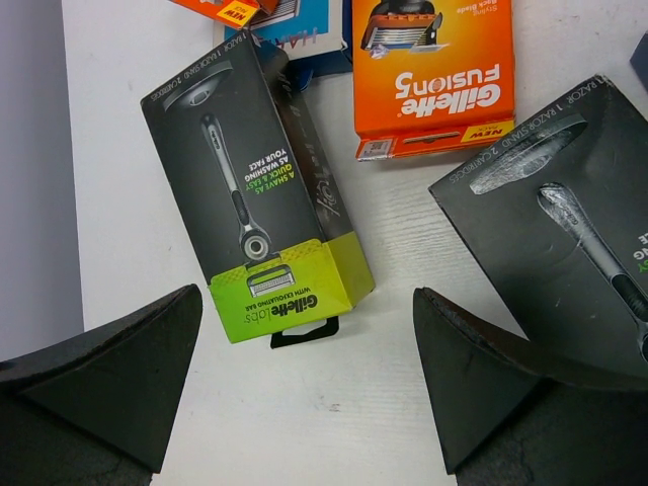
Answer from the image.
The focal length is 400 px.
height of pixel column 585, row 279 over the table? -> 5.4 centimetres.
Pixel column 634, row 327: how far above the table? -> 5.4 centimetres.
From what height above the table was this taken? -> 27.6 centimetres.
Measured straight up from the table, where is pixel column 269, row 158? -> 7.3 centimetres.
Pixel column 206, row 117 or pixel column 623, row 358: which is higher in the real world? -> Pixel column 206, row 117.
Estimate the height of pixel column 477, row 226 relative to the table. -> 5.4 centimetres.
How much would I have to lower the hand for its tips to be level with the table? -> 14.2 centimetres.
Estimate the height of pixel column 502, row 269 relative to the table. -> 5.4 centimetres.
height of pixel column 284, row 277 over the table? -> 5.8 centimetres.
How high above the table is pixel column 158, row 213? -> 0.0 centimetres.
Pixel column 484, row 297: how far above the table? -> 0.0 centimetres.
